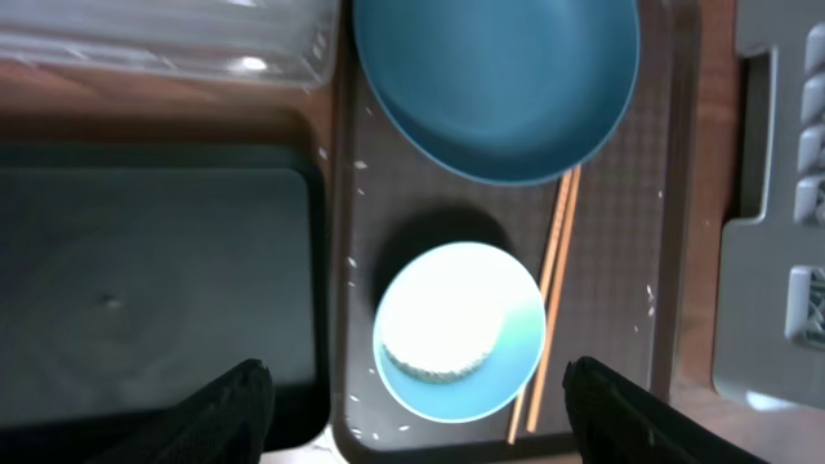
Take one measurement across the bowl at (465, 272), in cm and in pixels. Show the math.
Real size ≈ 12.4 cm
Edges: (458, 242), (458, 422)
Size in pixels = 422 − 242 = 180 px
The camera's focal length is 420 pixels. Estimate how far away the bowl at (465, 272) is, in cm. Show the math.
Depth = focal length × real size ÷ size in pixels = 420 × 12.4 ÷ 180 = 28.9 cm
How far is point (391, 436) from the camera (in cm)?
31.3
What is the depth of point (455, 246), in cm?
27.7
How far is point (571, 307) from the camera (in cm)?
34.7
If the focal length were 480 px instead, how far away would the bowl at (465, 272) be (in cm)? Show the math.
Depth = focal length × real size ÷ size in pixels = 480 × 12.4 ÷ 180 = 33.1 cm
